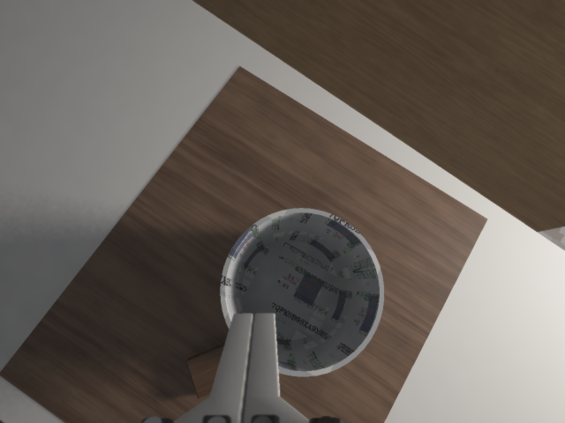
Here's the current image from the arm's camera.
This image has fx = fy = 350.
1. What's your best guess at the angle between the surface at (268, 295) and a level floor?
0 deg.
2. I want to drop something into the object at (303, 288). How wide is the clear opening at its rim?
122mm.
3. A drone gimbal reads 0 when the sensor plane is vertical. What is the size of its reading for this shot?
77 deg.
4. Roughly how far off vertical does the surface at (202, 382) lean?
90 deg.
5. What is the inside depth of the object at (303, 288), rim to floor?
113mm.
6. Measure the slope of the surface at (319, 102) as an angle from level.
0 deg.
